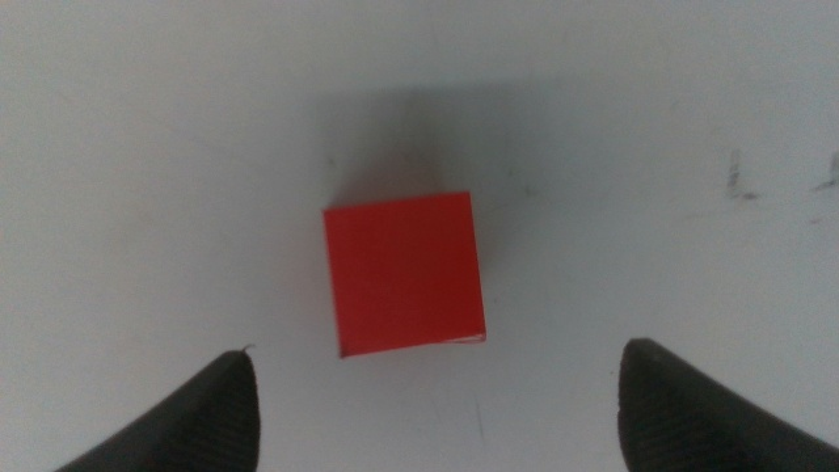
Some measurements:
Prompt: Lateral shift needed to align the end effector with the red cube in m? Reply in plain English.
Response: Best guess: 0.010 metres to the left.

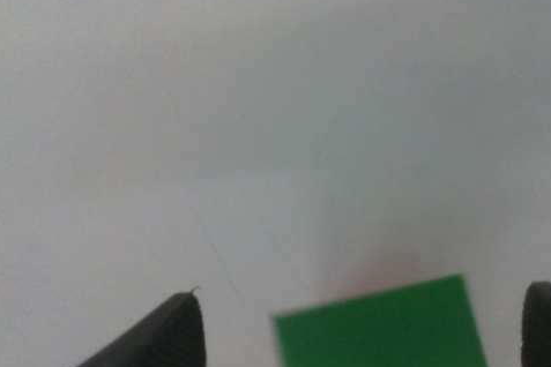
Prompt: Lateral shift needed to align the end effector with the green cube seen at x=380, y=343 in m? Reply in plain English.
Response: Best guess: 0.004 metres to the right.

